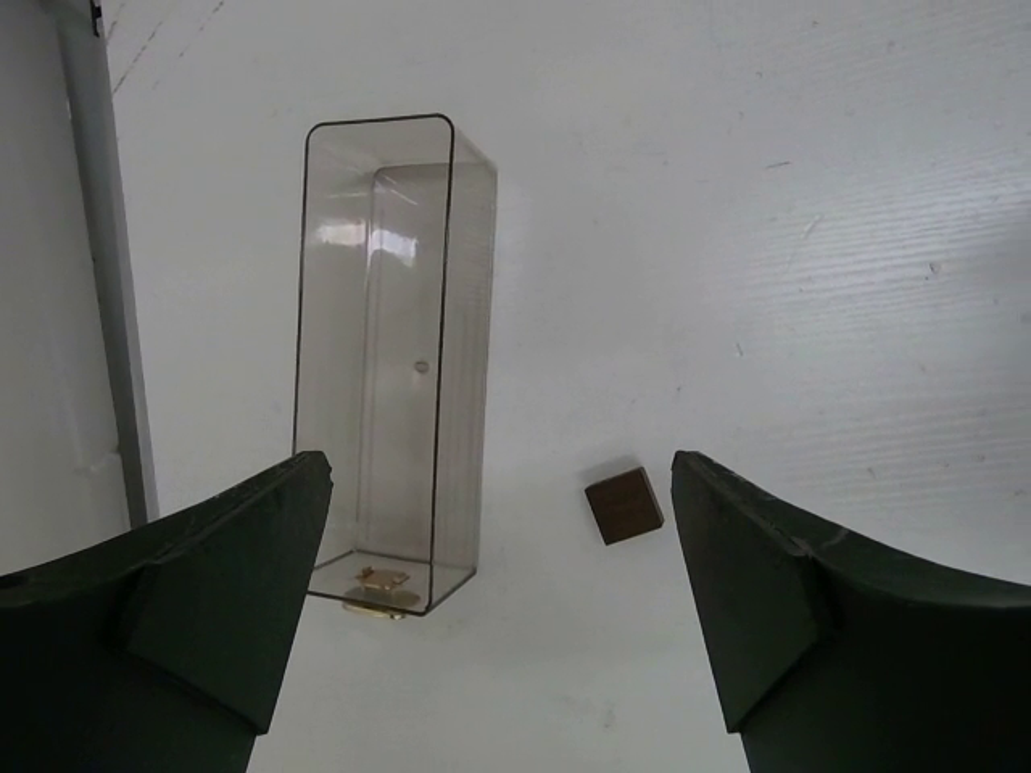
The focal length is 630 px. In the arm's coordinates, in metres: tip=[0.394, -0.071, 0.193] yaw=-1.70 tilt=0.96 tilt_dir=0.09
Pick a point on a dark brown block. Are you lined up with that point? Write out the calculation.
Dark brown block: at (624, 506)
Where the gripper would land if lowered straight down: (615, 440)
Error right in the image: about 0.005 m
Error up in the image: about -0.032 m
Image right, in the arm's axes = (cos(yaw), sin(yaw)) = (cos(-1.70), sin(-1.70)) = (-0.129, -0.992)
Image up, in the arm's axes = (-sin(yaw), cos(yaw)) = (0.992, -0.129)
Move = error right * image right + error up * image up = 0.005 * (-0.129, -0.992) + (-0.032) * (0.992, -0.129) = (-0.032, -0.001) m
Target = tip + move = (0.394, -0.071) + (-0.032, -0.001) = (0.362, -0.072) m
Length of the move = sqrt((-0.032)^2 + (-0.001)^2) = 0.032 m
Lined up (within 0.02 m)? 0.032 >= 0.02, so no
